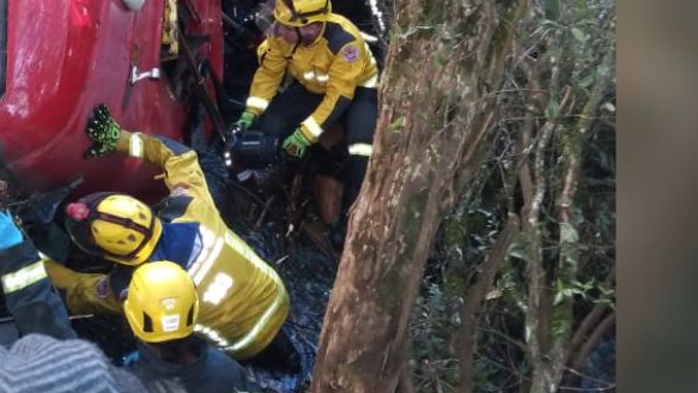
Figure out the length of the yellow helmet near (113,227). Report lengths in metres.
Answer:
Roughly 0.33m.
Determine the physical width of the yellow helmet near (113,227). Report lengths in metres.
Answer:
Roughly 0.22m.
